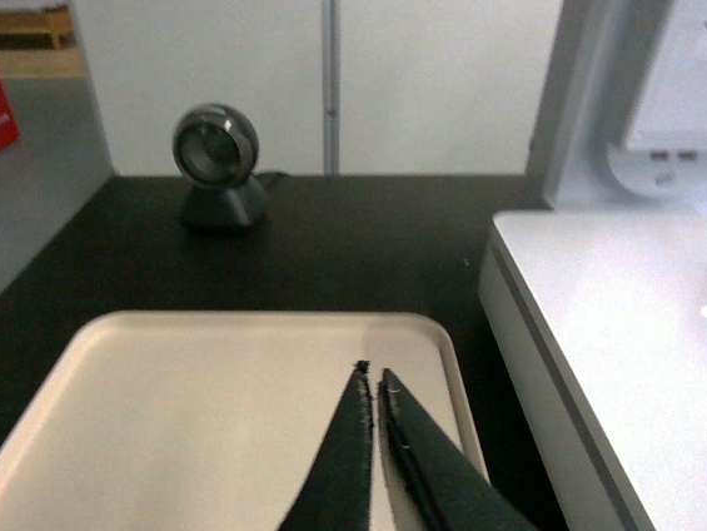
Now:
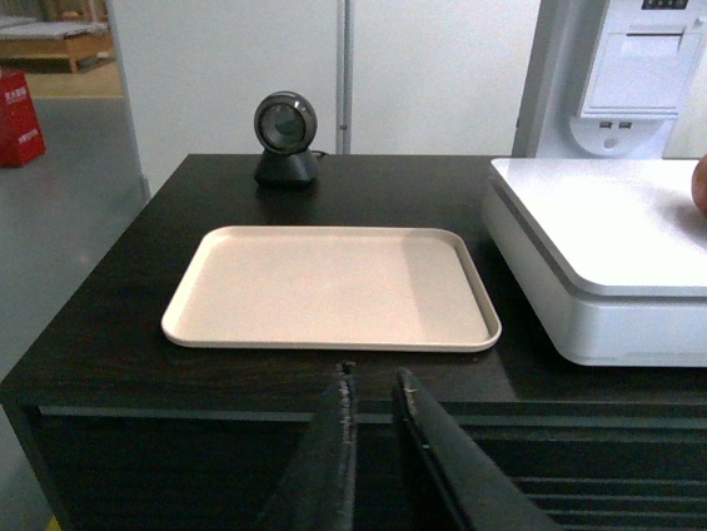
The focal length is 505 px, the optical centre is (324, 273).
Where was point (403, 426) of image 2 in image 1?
on the gripper
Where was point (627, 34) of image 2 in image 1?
[706, 24]
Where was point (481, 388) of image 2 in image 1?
out of view
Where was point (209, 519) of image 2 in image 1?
out of view
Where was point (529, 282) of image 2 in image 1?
[549, 459]
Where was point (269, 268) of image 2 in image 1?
[162, 390]
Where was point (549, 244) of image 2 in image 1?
[588, 430]
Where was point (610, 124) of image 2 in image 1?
[665, 155]
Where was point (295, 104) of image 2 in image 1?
[226, 124]
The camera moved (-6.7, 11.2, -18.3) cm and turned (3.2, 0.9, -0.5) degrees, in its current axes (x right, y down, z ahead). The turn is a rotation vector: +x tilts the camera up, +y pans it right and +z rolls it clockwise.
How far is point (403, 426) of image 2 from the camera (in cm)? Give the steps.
In image 1: it moves with the camera, so can't triangulate
Depth ≈ 9.1 cm
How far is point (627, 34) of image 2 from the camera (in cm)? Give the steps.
In image 1: (706, 24)
Lens distortion: small
With the camera's turn undone = (706, 24) rotated by (-3.2, -0.9, 0.5) degrees = (686, 64)
Shift in x = 686 − 627 = 59 px
Pixels from centre = 686 − 324 = 362 px
Depth = (focal length × move right − pixels from centre × move ahead) / shift = (505 × (-6.7) − 362 × (-18.3)) / 59 = (-3383.5 − (-6624.6)) / 59 = 3241.1 / 59 = 54.9 cm
